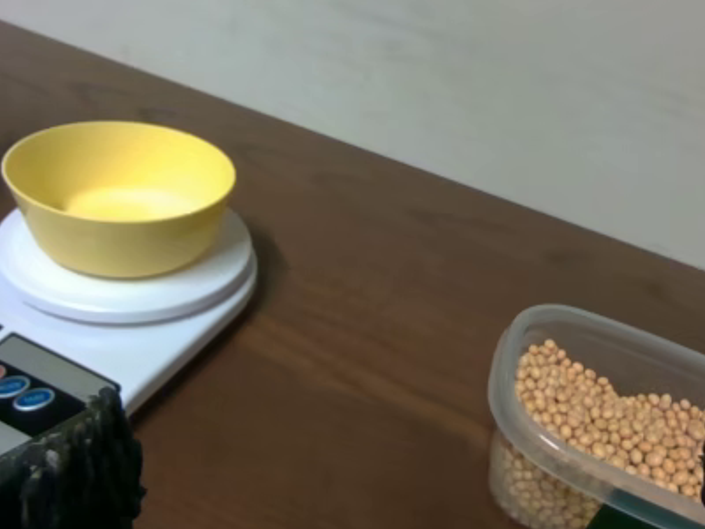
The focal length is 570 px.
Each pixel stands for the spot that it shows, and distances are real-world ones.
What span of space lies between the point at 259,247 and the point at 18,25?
54.8cm

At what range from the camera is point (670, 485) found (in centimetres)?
23.8

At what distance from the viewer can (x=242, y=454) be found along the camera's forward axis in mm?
289

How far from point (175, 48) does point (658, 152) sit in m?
0.538

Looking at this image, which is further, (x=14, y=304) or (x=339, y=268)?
(x=339, y=268)

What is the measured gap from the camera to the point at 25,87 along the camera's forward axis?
2.042ft

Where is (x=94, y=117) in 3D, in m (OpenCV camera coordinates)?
(-0.254, -0.147, 0.589)

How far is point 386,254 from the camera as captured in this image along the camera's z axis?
461mm

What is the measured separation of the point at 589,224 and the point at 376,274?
0.873 feet

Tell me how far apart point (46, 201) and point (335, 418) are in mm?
202

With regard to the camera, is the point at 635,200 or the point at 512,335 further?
the point at 635,200

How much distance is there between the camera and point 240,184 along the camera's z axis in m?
0.521

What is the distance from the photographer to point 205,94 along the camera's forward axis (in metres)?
0.690

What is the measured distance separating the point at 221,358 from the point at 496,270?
0.774ft

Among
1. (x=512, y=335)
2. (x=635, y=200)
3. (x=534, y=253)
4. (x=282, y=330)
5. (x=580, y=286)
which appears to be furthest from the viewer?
(x=635, y=200)

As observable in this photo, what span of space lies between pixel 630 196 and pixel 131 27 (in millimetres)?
589

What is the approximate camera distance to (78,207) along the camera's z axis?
1.164ft

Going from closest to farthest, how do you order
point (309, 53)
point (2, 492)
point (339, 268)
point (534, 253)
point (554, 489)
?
point (2, 492) < point (554, 489) < point (339, 268) < point (534, 253) < point (309, 53)

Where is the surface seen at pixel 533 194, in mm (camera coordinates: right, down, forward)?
(189, -73, 580)

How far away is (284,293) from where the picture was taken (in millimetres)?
399

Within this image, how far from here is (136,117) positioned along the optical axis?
606 mm

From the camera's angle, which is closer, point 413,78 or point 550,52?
point 550,52

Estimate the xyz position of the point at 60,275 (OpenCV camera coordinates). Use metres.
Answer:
(-0.152, 0.006, 0.316)
